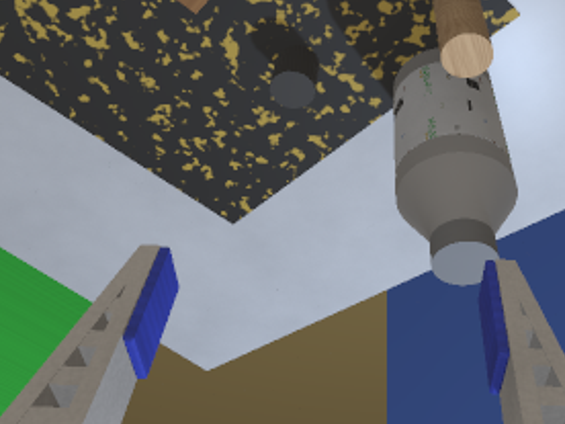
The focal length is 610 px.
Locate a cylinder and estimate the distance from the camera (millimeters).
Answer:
(461, 29), 265 millimeters

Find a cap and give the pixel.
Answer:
(295, 76)

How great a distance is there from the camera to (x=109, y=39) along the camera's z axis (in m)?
0.36

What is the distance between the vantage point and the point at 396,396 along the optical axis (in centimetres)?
83.7

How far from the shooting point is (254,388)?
1.91m

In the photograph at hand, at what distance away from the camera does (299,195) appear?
1.445 ft

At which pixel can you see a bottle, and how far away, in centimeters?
[451,164], 27.3 centimeters

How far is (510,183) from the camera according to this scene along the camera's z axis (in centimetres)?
27.9
